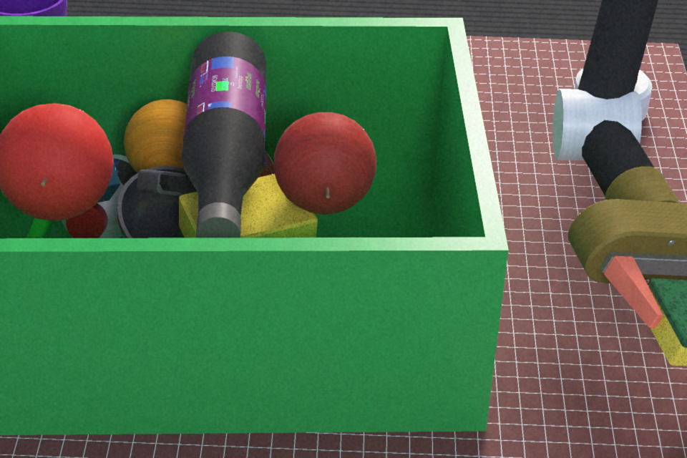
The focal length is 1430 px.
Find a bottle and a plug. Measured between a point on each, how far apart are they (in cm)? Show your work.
Bottle: at (225, 129), depth: about 101.7 cm
Plug: at (163, 182), depth: about 104.7 cm
Offset across the image: about 6.0 cm
Depth offset = 104.7 - 101.7 = 3.0 cm
Total distance = sqrt(offset across the image^2 + depth offset^2) = sqrt(6.0^2 + 3.0^2) = 6.7 cm
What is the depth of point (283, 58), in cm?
117.2
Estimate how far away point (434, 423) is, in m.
1.033
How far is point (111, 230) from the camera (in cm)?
112.1
